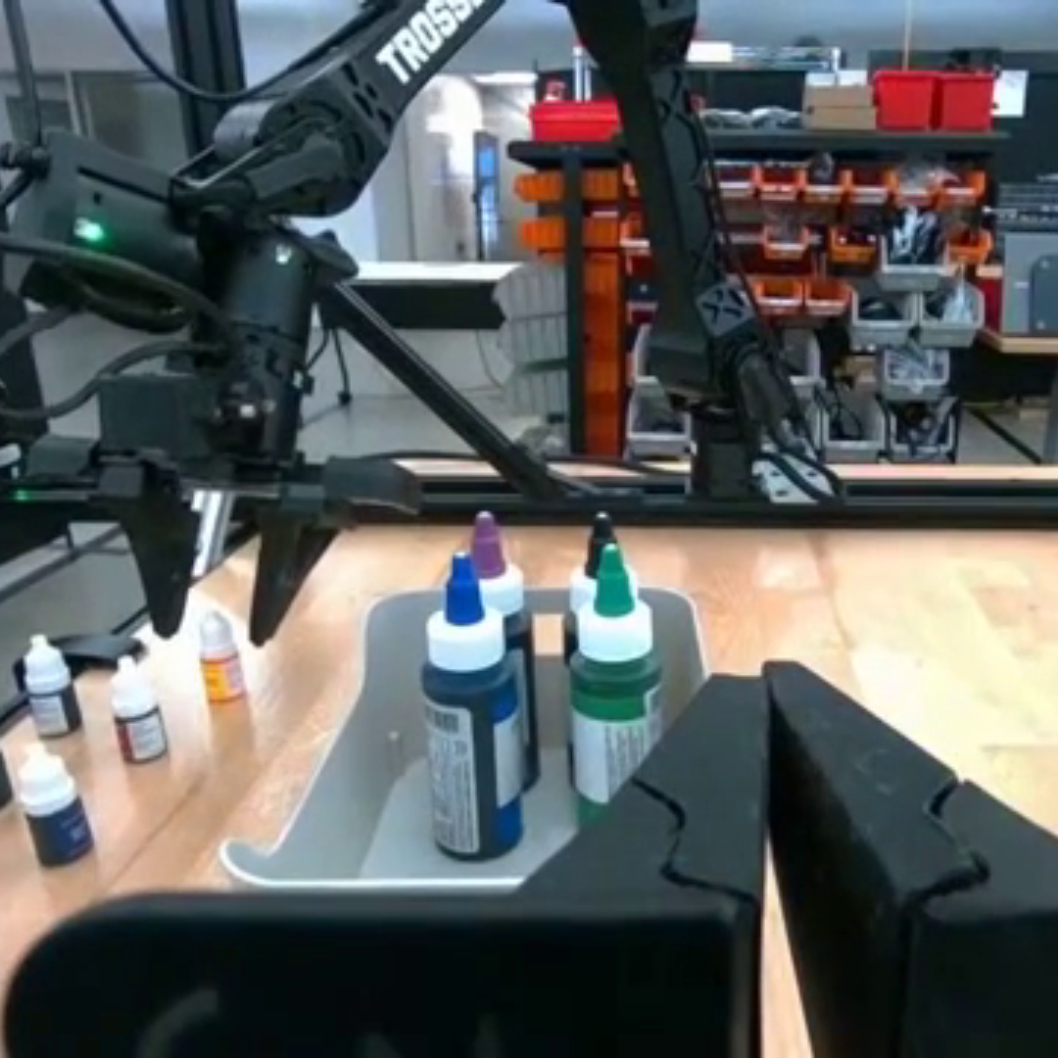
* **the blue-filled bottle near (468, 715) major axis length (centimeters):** 12
